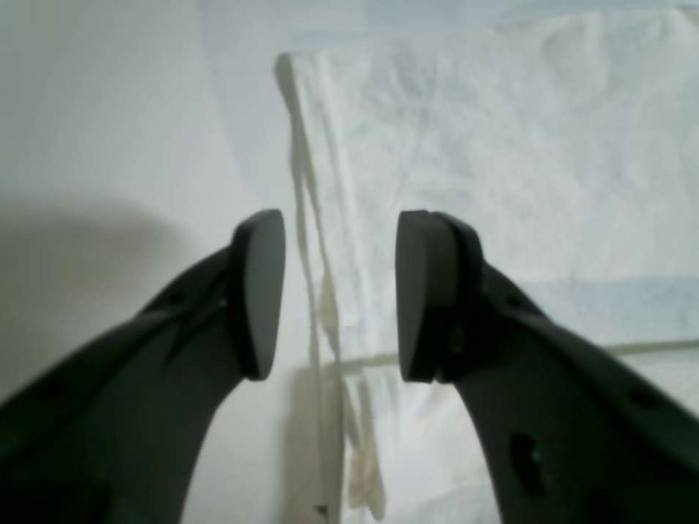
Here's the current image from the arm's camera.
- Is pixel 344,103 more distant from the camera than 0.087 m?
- Yes.
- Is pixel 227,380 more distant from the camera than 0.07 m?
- Yes.
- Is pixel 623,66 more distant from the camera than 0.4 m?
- No.
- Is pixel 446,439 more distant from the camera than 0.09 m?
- Yes.
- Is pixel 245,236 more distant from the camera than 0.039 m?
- Yes.
